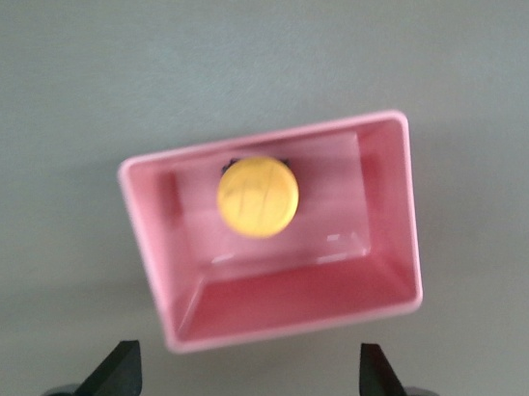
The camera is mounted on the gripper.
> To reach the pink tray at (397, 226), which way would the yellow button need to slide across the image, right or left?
Right
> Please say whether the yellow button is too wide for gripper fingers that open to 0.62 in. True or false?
True
